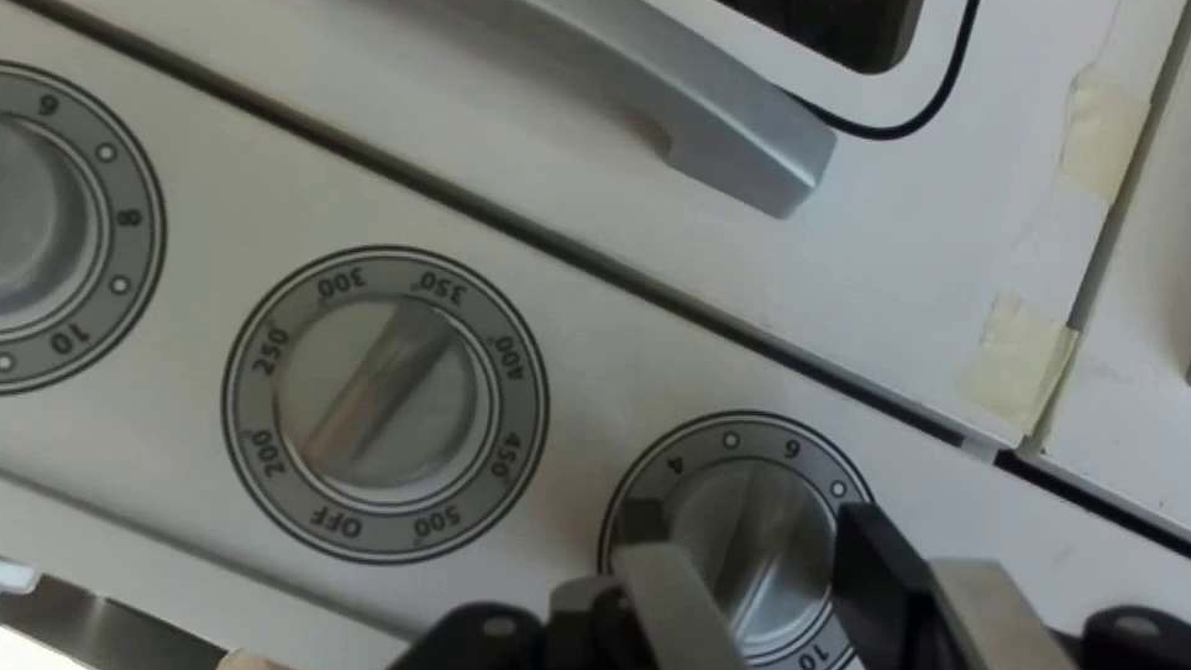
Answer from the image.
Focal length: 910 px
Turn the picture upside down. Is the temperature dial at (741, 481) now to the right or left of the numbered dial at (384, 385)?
left

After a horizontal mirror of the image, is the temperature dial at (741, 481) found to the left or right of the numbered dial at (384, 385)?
left

